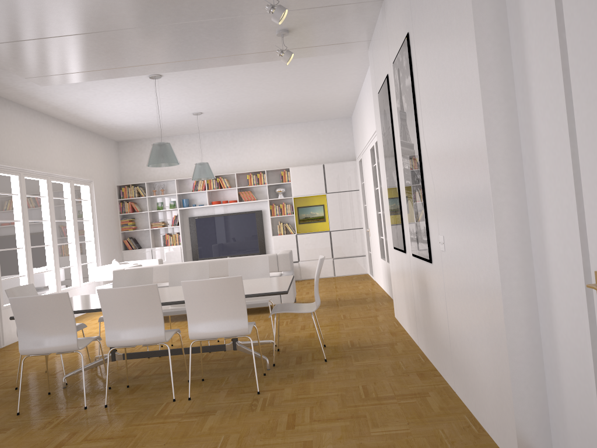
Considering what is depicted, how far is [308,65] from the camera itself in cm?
742

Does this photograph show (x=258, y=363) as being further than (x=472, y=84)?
Yes

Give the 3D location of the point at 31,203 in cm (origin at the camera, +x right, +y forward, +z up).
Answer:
(-417, 808, 15)

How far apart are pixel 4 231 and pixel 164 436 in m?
5.28

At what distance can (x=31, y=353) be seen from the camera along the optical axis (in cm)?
408

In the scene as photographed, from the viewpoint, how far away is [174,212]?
11.7 meters

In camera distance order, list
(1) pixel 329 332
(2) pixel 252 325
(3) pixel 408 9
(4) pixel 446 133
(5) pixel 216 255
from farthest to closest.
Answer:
1. (5) pixel 216 255
2. (1) pixel 329 332
3. (2) pixel 252 325
4. (3) pixel 408 9
5. (4) pixel 446 133

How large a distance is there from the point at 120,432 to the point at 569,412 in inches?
108

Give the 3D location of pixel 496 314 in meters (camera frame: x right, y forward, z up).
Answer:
(0.99, 2.58, -0.51)

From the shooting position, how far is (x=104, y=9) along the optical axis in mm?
4564

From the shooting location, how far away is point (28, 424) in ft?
12.5

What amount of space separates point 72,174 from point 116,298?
6.26 meters

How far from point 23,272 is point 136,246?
3.85 metres

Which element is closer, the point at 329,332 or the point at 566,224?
the point at 566,224

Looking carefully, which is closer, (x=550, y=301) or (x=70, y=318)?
(x=550, y=301)

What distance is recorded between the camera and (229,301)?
13.1 ft

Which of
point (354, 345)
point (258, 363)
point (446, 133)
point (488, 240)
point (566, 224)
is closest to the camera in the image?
point (566, 224)

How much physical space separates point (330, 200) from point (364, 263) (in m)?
1.56

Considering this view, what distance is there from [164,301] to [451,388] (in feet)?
7.98

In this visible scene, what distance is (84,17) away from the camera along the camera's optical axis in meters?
4.69

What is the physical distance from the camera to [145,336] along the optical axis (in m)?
4.03

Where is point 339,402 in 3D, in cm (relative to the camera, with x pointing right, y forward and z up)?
(29, 364, -133)

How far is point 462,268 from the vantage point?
3.13 meters
